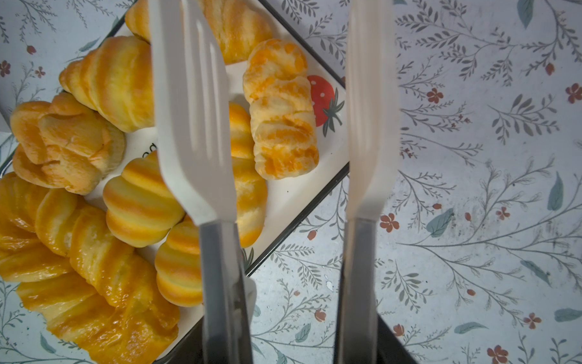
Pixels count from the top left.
Camera distance of the glossy golden-yellow toy bread at column 139, row 198 in centimeters? Number only. 18.3
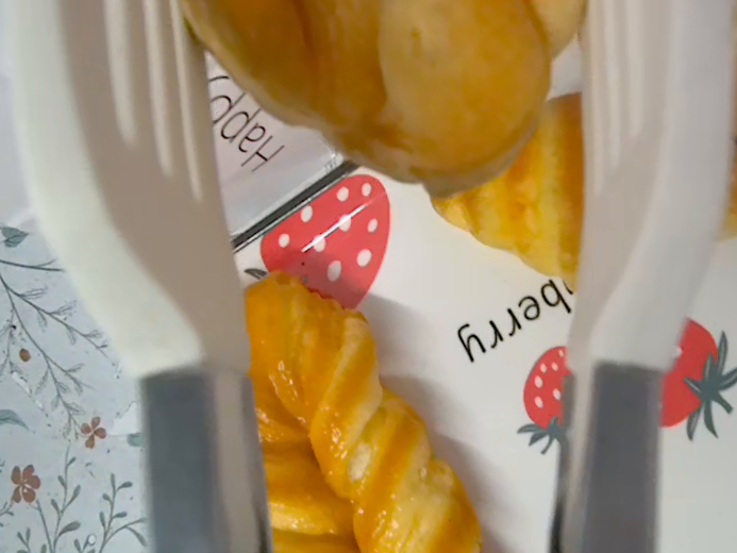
Camera distance of the spot at column 454, row 229 in centimeters? Number only. 34.6
